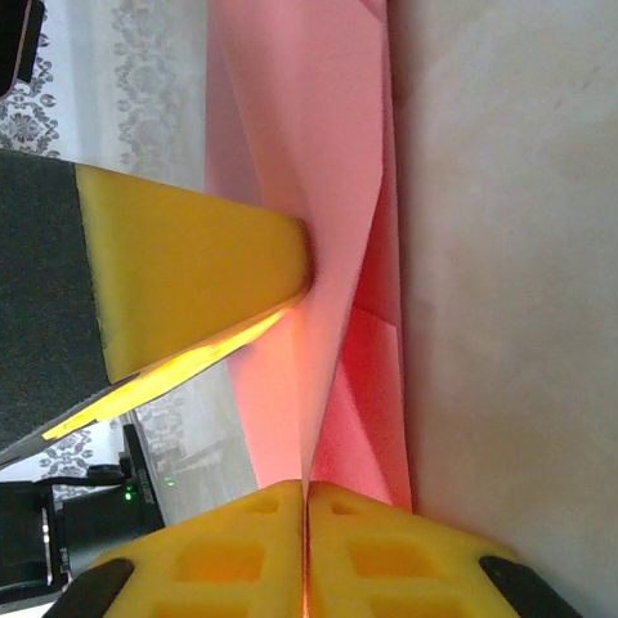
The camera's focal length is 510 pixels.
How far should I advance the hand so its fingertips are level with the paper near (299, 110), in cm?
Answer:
3.4
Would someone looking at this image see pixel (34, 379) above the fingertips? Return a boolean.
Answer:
True
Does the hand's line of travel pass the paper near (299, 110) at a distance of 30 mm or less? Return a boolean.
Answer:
False
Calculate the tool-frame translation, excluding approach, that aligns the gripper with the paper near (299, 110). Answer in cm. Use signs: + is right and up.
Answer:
-0.4, 6.6
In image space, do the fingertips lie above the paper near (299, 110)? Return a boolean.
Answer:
False
